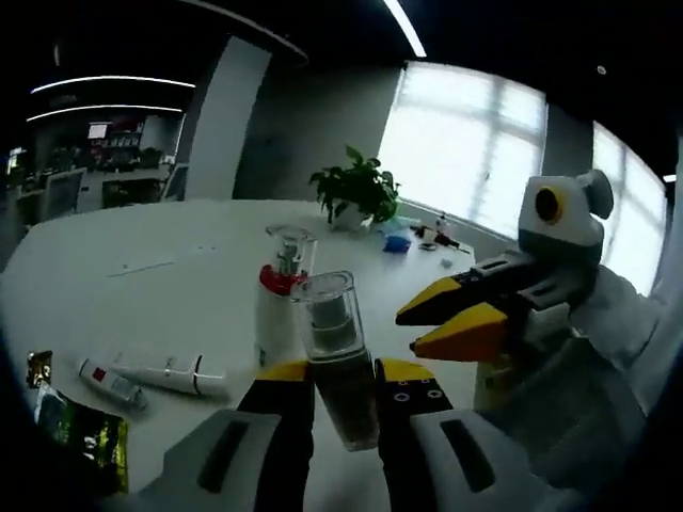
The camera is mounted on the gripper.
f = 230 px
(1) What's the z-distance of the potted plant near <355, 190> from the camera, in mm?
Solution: Approx. 897 millimetres.
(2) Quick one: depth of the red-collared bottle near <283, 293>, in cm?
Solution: Approx. 18.0 centimetres.
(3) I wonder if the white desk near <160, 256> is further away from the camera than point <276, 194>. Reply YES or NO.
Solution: NO.
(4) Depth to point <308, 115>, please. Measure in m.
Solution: Approx. 2.665 metres.
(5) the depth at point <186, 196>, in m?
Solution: Approx. 2.149 metres.
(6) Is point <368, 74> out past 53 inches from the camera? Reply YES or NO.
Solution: YES.
